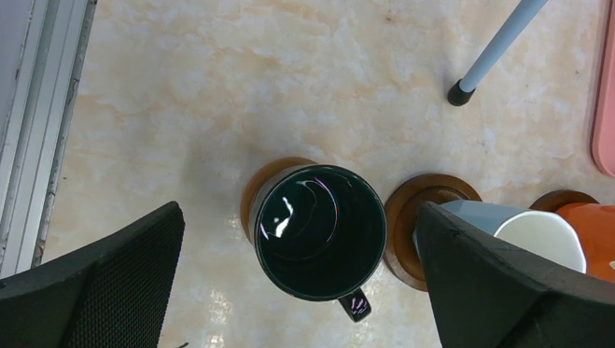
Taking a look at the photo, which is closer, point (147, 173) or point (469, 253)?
point (469, 253)

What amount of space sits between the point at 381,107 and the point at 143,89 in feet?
0.668

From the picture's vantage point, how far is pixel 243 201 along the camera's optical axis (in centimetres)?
33.8

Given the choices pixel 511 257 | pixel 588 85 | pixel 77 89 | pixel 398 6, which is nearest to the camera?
pixel 511 257

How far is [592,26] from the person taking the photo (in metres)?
0.418

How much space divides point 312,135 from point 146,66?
0.480 ft

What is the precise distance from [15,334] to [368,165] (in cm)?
32.1

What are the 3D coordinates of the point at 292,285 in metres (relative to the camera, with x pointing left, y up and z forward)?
(0.010, -0.073, 0.266)

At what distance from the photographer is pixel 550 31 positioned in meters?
0.406

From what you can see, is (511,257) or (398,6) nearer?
(511,257)

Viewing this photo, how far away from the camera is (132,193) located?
0.318 m

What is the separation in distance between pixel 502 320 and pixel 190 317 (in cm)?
29.5

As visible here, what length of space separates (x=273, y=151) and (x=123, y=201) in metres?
0.127

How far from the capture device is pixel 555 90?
0.410 m

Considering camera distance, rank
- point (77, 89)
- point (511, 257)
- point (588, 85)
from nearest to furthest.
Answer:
point (511, 257)
point (77, 89)
point (588, 85)

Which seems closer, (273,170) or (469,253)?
(469,253)

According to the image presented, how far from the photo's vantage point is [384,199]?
37.0 cm

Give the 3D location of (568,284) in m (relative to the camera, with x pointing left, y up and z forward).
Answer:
(-0.049, -0.021, 0.076)

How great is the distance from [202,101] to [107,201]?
109 millimetres

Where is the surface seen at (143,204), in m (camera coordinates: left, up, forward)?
(0.132, -0.025, 0.321)

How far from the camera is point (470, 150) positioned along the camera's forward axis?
39.0cm

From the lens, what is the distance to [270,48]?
33.8cm

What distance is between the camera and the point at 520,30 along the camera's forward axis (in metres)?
0.273
